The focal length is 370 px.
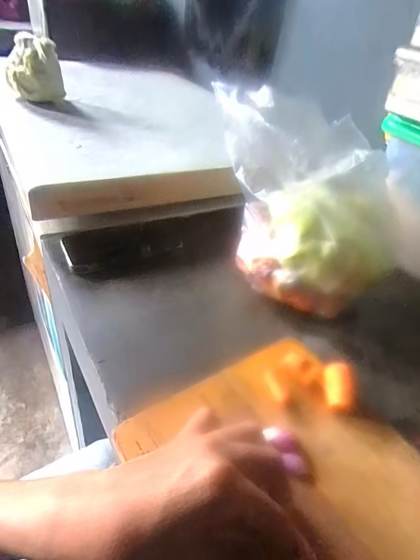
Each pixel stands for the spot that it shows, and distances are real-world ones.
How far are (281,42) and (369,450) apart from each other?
0.885 m

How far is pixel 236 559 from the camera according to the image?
0.204m

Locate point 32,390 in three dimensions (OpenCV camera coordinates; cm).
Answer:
(-57.8, 35.9, 120.7)

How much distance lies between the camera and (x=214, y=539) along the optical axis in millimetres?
199

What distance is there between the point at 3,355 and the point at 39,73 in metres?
0.983

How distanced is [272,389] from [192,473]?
13.0 cm

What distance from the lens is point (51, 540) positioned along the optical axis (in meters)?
0.191

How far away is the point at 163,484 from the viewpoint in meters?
0.204

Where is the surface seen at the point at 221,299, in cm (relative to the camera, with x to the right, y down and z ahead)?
(1.4, 2.2, 43.3)

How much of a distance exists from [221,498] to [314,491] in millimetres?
100

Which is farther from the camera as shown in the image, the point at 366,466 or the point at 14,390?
the point at 14,390

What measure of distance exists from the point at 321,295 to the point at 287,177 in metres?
0.135

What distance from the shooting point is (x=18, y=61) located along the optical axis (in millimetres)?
659

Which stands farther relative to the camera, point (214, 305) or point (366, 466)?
point (214, 305)

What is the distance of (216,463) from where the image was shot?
207 mm

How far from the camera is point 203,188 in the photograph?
0.570m

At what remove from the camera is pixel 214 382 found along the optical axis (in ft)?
1.054

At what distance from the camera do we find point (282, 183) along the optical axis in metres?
0.415

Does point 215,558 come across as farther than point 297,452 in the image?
No

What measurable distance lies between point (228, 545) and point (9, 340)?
4.559ft

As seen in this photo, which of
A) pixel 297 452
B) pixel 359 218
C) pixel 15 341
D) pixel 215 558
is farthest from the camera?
pixel 15 341

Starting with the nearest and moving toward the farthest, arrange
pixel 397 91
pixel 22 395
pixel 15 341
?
pixel 397 91
pixel 22 395
pixel 15 341

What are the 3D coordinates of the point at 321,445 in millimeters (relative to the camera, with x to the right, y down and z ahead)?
(87, 128, 290)
